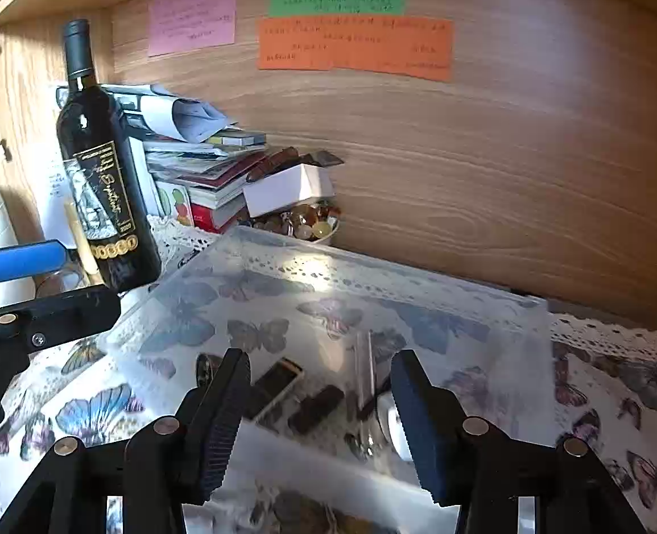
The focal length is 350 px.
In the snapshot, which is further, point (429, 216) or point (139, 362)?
point (429, 216)

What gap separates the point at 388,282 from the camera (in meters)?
0.34

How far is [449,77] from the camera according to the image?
0.28m

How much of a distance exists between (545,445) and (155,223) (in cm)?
40.6

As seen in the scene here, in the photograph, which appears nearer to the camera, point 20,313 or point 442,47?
point 20,313

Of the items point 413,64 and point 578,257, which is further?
point 578,257

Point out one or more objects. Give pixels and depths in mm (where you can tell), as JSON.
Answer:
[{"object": "wine bottle", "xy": [106, 170], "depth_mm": 266}, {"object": "dark lighter-like bar", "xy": [274, 389], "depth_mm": 236}, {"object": "clear plastic box", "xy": [328, 472]}, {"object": "metal tube", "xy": [366, 369], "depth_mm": 258}]

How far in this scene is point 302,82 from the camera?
0.34 meters

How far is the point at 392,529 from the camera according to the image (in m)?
0.16

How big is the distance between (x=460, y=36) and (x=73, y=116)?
1.187 ft

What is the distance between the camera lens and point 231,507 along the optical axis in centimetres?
16.5

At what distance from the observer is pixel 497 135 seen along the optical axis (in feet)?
0.97

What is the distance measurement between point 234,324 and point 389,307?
140 mm

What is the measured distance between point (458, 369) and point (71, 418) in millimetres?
306

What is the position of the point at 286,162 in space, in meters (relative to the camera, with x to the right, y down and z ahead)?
(-0.040, -0.102, 0.333)

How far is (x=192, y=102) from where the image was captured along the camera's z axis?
315 millimetres

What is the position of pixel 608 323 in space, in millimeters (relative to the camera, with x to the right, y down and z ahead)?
(284, 55, 270)

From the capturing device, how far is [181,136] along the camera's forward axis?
0.32 meters
